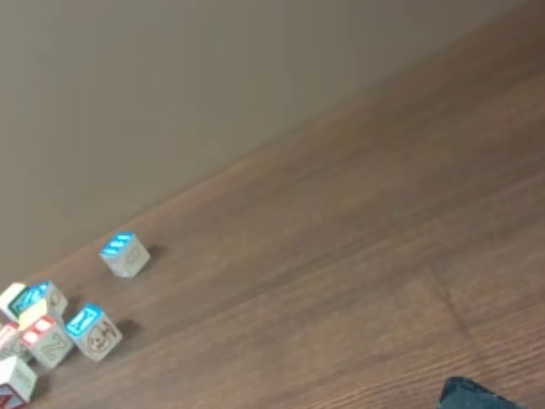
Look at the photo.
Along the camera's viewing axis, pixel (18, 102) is 56.4 centimeters out.
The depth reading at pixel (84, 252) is 62.7 centimeters.
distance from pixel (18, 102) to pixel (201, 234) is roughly 23.8 centimeters
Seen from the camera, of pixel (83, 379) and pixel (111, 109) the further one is pixel (111, 109).
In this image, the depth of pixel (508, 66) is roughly 52.5 centimeters.
